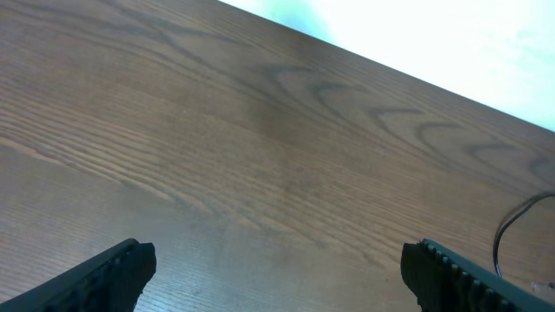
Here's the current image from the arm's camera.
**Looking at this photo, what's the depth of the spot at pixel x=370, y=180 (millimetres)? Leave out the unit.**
477

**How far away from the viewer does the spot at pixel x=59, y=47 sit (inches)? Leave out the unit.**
17.4

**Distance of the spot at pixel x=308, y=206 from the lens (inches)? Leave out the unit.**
17.7

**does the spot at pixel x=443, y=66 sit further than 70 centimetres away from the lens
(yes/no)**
No

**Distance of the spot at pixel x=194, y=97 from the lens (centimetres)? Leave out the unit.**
45.9

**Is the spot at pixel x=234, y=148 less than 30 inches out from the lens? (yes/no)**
Yes

